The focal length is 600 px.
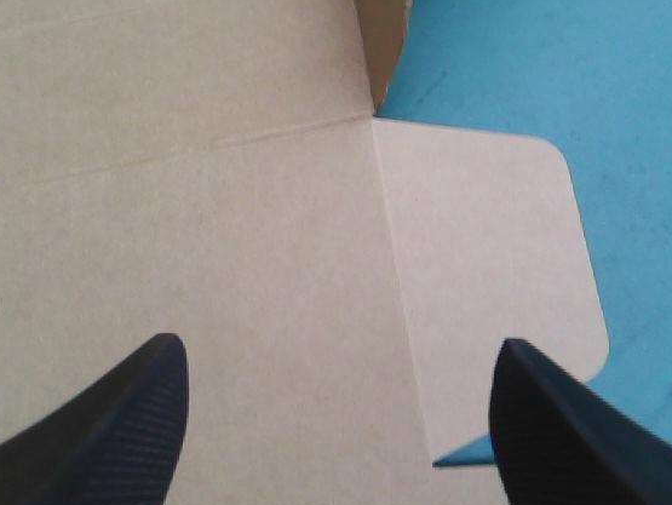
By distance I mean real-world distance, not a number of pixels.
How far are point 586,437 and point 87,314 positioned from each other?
0.310 meters

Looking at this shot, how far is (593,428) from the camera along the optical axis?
0.287 ft

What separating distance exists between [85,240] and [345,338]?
160mm

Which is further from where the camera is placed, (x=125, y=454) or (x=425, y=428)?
(x=425, y=428)

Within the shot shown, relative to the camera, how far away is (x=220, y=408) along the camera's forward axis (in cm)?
32.8

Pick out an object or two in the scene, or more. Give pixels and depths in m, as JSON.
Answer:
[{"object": "board", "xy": [190, 227], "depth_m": 0.340}]

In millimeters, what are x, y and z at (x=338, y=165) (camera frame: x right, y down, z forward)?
(1, -49, 335)

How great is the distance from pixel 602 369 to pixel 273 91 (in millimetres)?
232

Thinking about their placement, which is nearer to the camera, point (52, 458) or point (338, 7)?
point (52, 458)

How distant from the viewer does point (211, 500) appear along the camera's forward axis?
32.3cm

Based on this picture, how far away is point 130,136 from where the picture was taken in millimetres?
350

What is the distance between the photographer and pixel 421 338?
0.320 metres

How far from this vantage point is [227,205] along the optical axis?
33.9 cm

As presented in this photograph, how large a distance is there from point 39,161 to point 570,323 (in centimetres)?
31.4

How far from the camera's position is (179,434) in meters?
0.120

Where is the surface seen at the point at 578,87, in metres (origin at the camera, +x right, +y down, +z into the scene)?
(0.132, -0.090, 0.326)

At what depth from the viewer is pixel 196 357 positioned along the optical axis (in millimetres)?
332
